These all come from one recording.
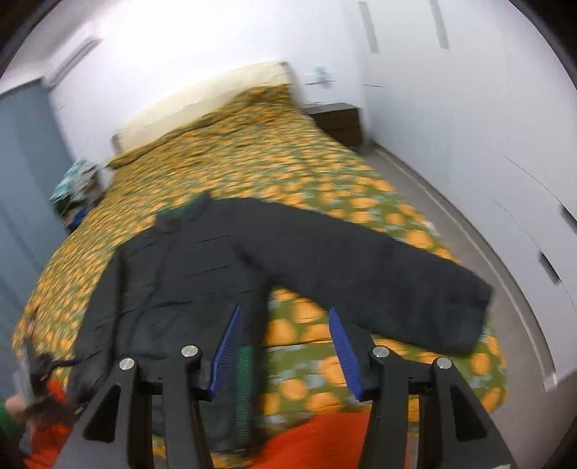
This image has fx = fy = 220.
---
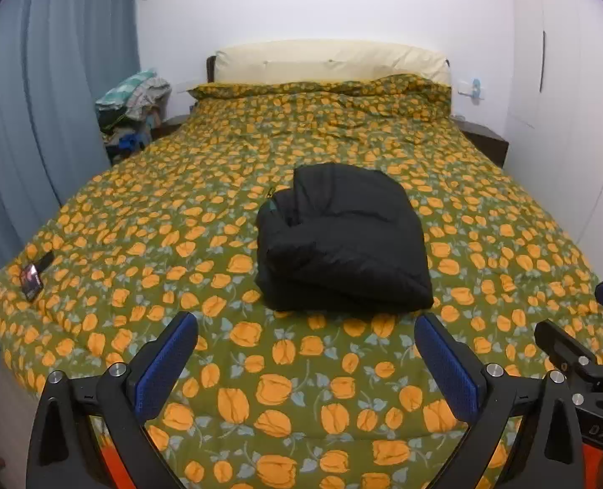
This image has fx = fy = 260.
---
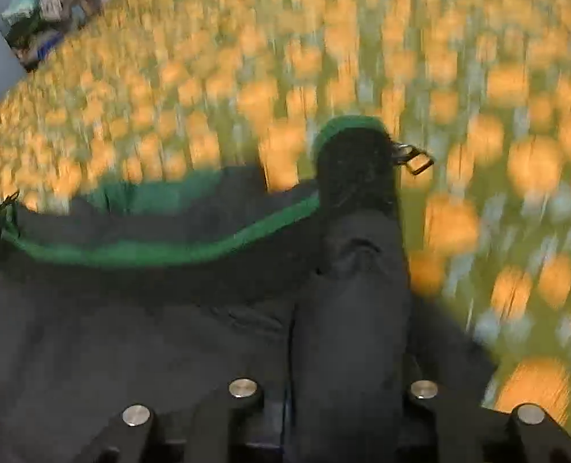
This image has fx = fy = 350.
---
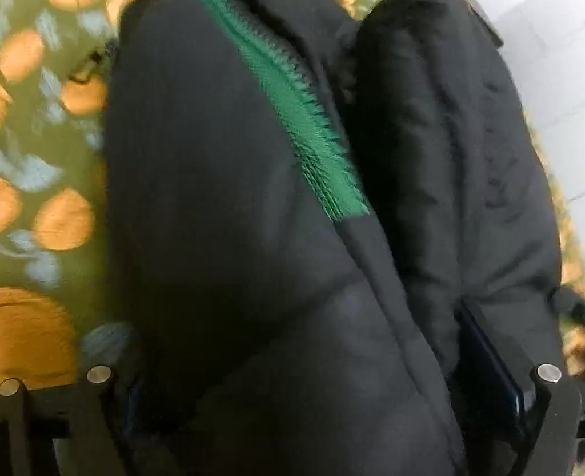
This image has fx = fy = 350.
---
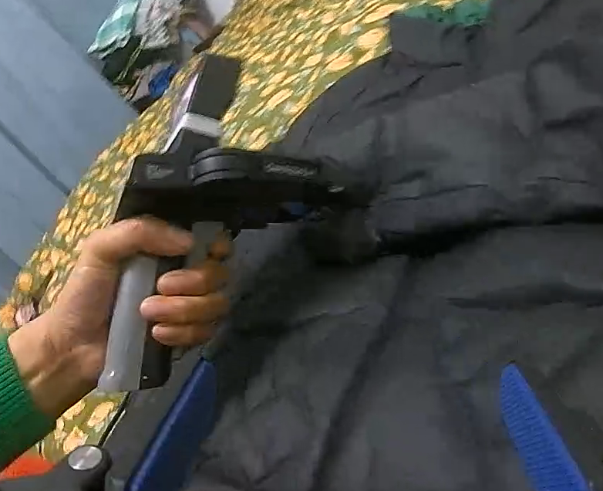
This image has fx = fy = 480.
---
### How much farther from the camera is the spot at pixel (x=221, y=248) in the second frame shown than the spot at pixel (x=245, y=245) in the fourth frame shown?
43.2 centimetres.

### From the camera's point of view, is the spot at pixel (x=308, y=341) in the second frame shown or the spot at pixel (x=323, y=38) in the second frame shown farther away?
The spot at pixel (x=323, y=38) in the second frame shown.

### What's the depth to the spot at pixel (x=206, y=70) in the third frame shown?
47.0 centimetres.

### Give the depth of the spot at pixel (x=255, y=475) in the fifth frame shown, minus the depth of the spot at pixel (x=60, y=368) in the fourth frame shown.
13.2 centimetres.

